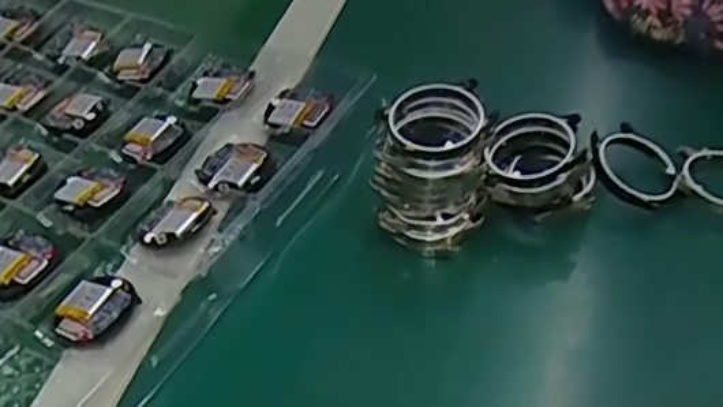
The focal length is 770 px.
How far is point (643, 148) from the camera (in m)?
0.40
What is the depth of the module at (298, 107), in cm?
48.1
